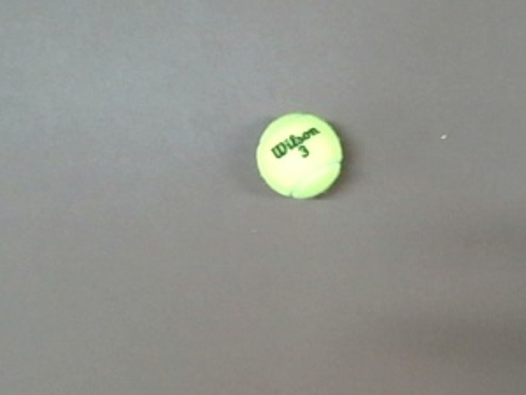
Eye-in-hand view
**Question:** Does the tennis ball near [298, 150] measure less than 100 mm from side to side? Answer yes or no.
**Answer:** yes

